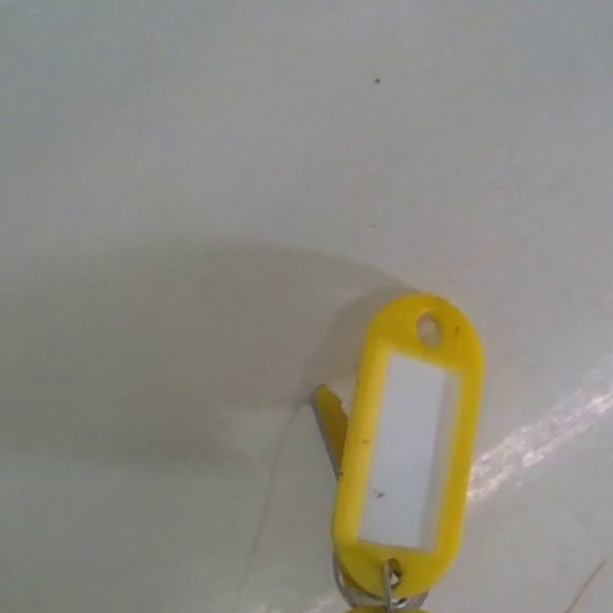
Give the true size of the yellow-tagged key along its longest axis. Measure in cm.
About 4.3 centimeters.
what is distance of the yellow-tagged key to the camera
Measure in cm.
About 10.8 centimeters.
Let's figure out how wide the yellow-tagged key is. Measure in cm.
About 2.1 centimeters.
